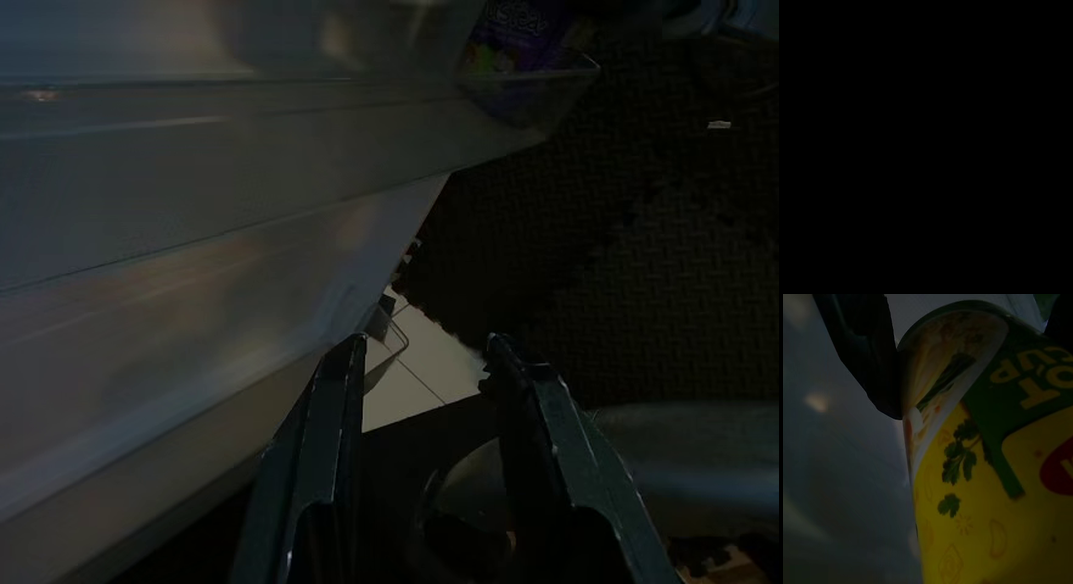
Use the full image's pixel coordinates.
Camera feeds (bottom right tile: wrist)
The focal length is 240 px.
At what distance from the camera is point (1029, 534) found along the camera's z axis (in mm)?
54

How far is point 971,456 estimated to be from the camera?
6.2 cm

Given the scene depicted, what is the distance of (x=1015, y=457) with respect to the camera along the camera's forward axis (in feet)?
0.20

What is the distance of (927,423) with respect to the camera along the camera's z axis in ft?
0.22

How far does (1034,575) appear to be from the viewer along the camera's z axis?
0.190 feet

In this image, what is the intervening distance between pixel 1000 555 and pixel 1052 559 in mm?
13

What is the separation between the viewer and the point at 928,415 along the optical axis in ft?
0.22

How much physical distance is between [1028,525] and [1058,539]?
12mm

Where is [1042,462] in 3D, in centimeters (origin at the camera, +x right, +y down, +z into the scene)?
(2.8, 0.6, 5.6)

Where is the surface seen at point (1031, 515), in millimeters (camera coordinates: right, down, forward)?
(24, 18, 54)

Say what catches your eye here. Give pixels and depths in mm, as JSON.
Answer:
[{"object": "cup", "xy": [1011, 493], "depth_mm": 58}]

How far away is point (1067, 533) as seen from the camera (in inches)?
2.32

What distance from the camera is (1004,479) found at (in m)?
0.06
